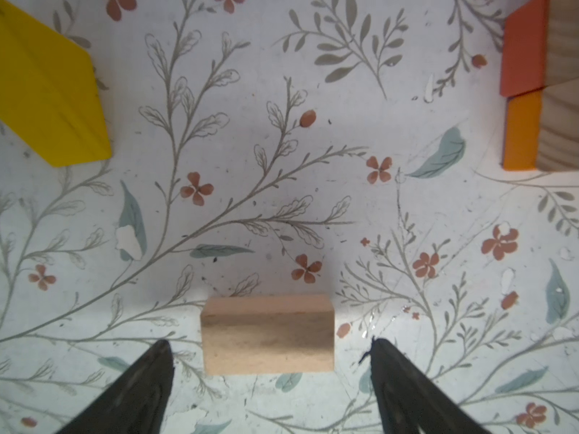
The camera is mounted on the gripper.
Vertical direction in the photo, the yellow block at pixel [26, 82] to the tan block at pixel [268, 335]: down.
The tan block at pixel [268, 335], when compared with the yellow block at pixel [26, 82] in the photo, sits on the right.
